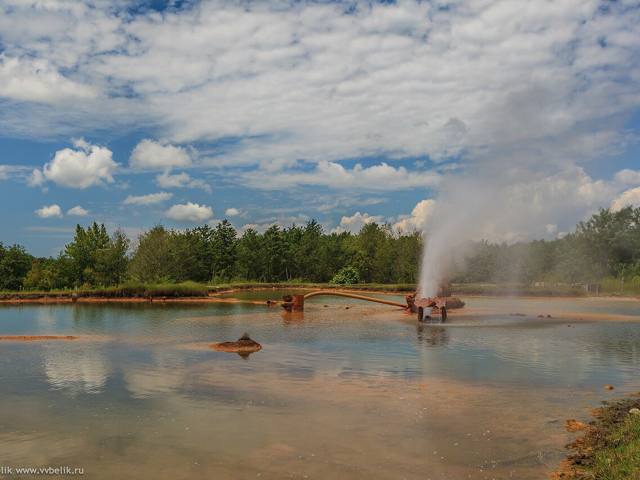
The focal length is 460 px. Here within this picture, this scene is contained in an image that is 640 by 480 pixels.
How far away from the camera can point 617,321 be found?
2446 cm

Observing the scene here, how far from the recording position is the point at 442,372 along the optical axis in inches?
492

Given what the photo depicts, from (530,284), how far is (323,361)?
53.7m

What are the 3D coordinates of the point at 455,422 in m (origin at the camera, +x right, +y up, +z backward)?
(2.51, -3.39, -8.46)

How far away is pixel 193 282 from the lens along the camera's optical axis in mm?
47716

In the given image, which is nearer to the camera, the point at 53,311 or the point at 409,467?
the point at 409,467

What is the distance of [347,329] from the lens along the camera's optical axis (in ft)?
71.5

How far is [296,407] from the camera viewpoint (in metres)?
9.52

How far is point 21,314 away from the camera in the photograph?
2958 cm

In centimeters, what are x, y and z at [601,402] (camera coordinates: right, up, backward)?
(593, -343, -959)

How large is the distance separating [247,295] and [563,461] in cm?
4546

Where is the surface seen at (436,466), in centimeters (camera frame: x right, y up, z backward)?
(172, -332, -671)

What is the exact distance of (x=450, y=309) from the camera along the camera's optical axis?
97.1 ft

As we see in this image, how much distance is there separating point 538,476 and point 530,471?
0.54 ft

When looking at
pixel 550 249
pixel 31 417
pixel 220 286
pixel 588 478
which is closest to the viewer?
pixel 588 478

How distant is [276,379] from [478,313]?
2003 cm

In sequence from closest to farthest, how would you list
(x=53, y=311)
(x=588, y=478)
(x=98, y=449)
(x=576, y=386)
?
(x=588, y=478), (x=98, y=449), (x=576, y=386), (x=53, y=311)

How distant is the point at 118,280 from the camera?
53906 mm

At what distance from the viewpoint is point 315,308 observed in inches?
1317

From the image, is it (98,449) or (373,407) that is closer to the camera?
(98,449)

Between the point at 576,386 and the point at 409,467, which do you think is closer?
the point at 409,467

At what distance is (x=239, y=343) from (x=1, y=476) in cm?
957

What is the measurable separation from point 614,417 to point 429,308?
2087 centimetres
